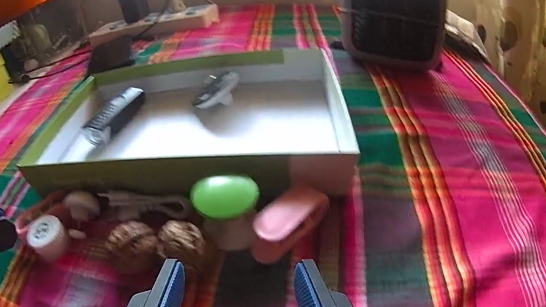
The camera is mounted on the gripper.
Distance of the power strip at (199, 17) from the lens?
435 mm

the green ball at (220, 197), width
35 mm

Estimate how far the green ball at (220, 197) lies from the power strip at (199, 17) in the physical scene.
411 mm

